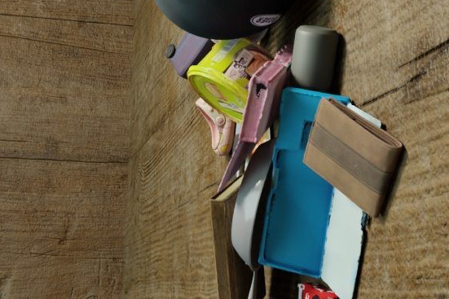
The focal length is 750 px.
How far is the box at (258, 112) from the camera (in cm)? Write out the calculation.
Endpoints: (289, 46), (215, 197)
Real size ≈ 24.1 cm
Size in pixels = √((289 − 215)² + (197 − 46)²) = 168 px
Depth = focal length × real size / size in pixels = 750 × 24.1 / 168 = 107.6 cm
